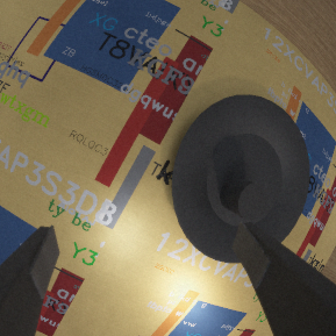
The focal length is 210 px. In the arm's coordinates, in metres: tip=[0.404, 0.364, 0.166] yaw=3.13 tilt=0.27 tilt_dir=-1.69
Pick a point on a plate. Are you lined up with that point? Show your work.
Plate: pixel (238, 152)
Where the gripper would land: (136, 198)
Gap right in the picture ≈ 0.098 m
Gap up in the picture ≈ 0.042 m
Picture right, in the arm's axes = (cos(yaw), sin(yaw)) = (cos(3.13), sin(3.13)) = (-1.000, 0.012)
Picture up, in the arm's axes = (-sin(yaw), cos(yaw)) = (-0.012, -1.000)
Move = gap right · picture right + gap up · picture up = 0.098 · (-1.000, 0.012) + 0.042 · (-0.012, -1.000) = (-0.099, -0.041) m
Target = tip + move = (0.404, 0.364) + (-0.099, -0.041) = (0.305, 0.323) m
Distance to move = √((-0.099)² + (-0.041)²) = 0.107 m
Lined up (within 0.02 m)? 0.107 ≥ 0.02, so no
